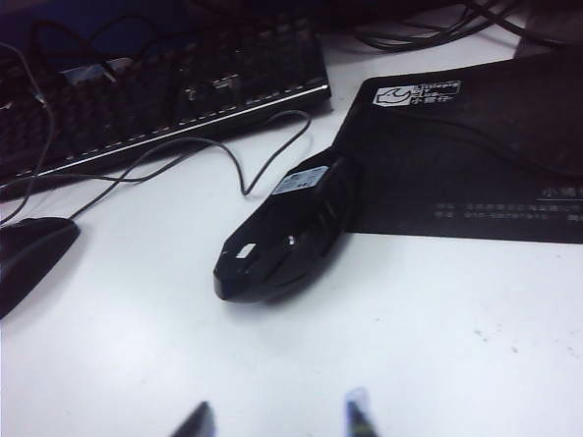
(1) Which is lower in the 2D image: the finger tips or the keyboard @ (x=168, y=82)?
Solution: the finger tips
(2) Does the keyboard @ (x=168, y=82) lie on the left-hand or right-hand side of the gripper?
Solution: left
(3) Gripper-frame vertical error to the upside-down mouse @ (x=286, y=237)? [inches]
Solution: 1.6 in down
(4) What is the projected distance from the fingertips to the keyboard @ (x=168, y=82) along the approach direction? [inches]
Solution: 15.5 in
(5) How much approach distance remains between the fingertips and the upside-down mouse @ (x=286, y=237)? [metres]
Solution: 0.134 m
